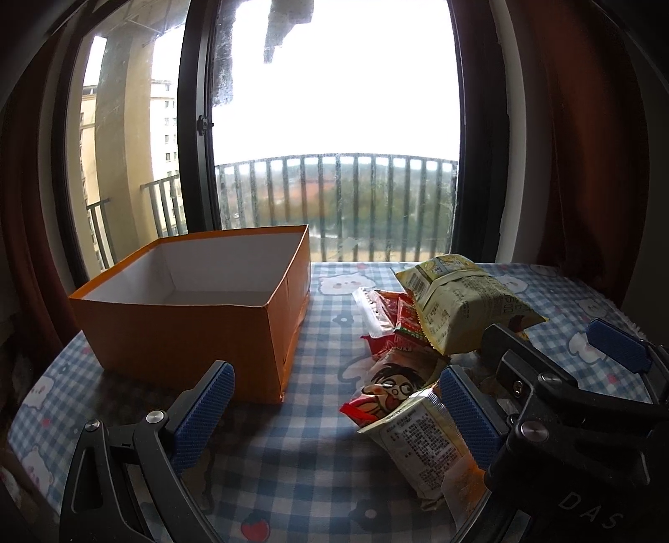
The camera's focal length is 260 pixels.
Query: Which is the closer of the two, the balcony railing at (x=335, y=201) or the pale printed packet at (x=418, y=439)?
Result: The pale printed packet.
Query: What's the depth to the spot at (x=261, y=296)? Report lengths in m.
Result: 0.413 metres.
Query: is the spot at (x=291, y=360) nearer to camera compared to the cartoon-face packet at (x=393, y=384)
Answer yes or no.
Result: No.
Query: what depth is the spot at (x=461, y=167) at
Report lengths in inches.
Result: 23.5 inches.
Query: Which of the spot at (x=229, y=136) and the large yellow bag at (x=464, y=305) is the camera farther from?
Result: The spot at (x=229, y=136).
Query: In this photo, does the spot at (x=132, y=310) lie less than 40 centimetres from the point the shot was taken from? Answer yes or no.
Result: Yes.
